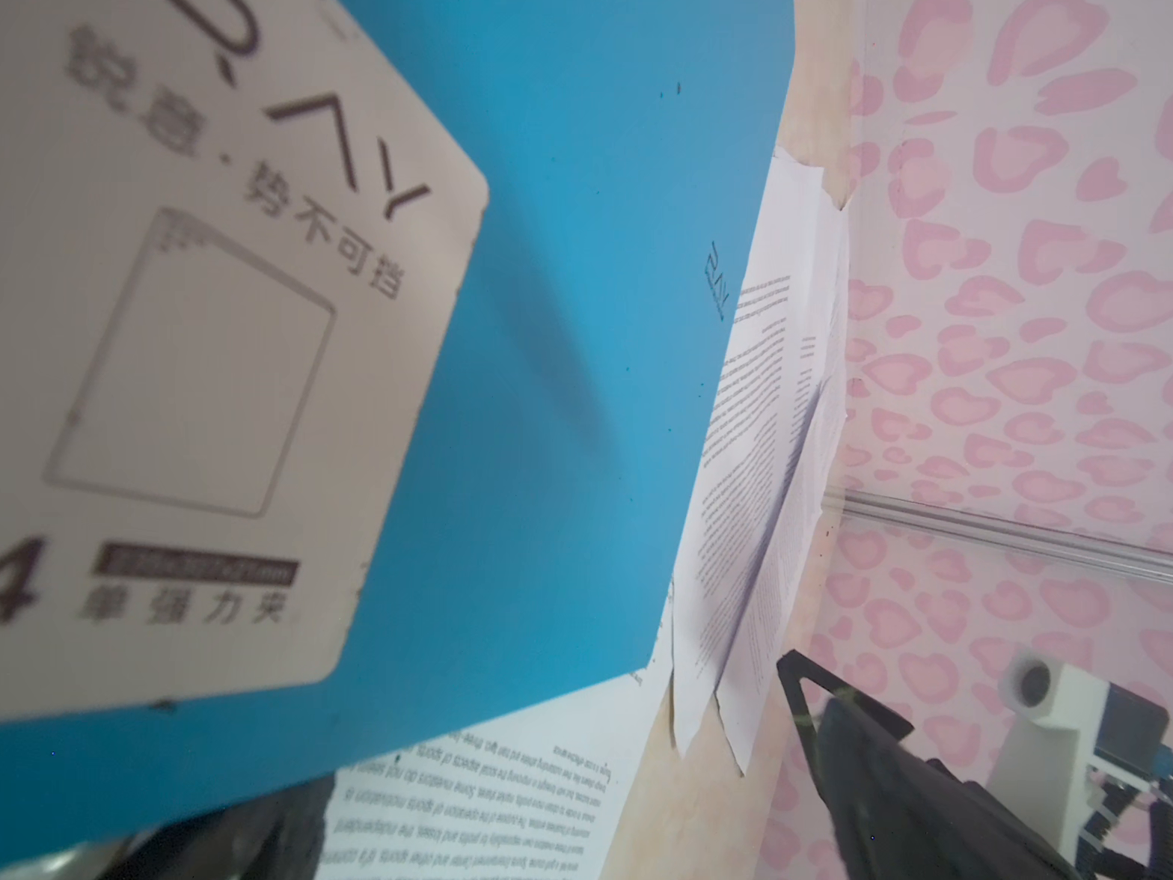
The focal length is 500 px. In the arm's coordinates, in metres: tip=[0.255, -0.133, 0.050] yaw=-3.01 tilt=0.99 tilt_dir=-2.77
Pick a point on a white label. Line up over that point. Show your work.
White label: at (179, 203)
Spot straight below the gripper: (464, 671)
Error right in the image ~ -0.039 m
Error up in the image ~ 0.083 m
Image right, in the arm's axes = (cos(yaw), sin(yaw)) = (cos(-3.01), sin(-3.01)) = (-0.991, -0.131)
Image up, in the arm's axes = (-sin(yaw), cos(yaw)) = (0.131, -0.991)
Move = error right * image right + error up * image up = -0.039 * (-0.991, -0.131) + 0.083 * (0.131, -0.991) = (0.050, -0.077) m
New position = tip + move = (0.255, -0.133) + (0.050, -0.077) = (0.305, -0.210) m
Distance to move = sqrt(0.050**2 + (-0.077)**2) = 0.092 m
Lined up already (within 0.02 m)? 0.092 >= 0.02, so no
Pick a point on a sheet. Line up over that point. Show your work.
Sheet: at (752, 431)
Spot straight below the gripper: (464, 671)
Error right in the image ~ 0.255 m
Error up in the image ~ -0.006 m (measured in the arm's xy plane; from this camera angle, the point appears above the landing spot)
Image right, in the arm's axes = (cos(yaw), sin(yaw)) = (cos(-3.01), sin(-3.01)) = (-0.991, -0.131)
Image up, in the arm's axes = (-sin(yaw), cos(yaw)) = (0.131, -0.991)
Move = error right * image right + error up * image up = 0.255 * (-0.991, -0.131) + (-0.006) * (0.131, -0.991) = (-0.253, -0.027) m
New position = tip + move = (0.255, -0.133) + (-0.253, -0.027) = (0.002, -0.160) m
Distance to move = sqrt((-0.253)**2 + (-0.027)**2) = 0.254 m
Lined up already (within 0.02 m)? 0.254 >= 0.02, so no
